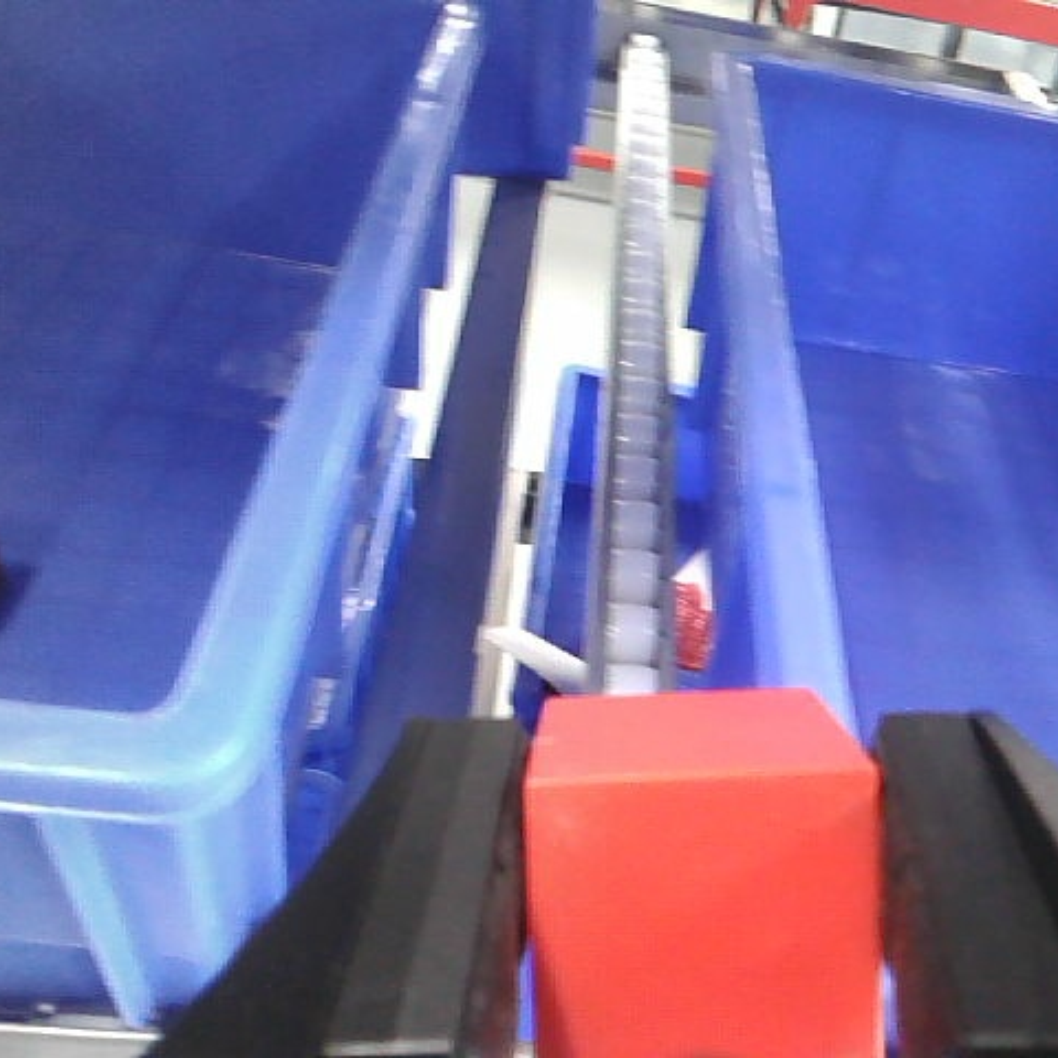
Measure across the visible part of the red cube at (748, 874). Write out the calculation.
Physical size ≈ 3.2 cm
Opposite edges: (530, 878), (878, 872)
Size in the image = sqrt((878 - 530)^2 + (878 - 872)^2) = 348 px
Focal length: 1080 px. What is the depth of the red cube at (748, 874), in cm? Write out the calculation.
Depth = focal length * physical size / size in the image = 1080 * 3.2 / 348 = 9.9 cm
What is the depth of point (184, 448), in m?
0.526
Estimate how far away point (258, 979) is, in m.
0.075
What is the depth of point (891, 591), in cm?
55.8
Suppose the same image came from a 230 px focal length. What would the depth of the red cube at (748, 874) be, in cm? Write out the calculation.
Depth = focal length * physical size / size in the image = 230 * 3.2 / 348 = 2.1 cm
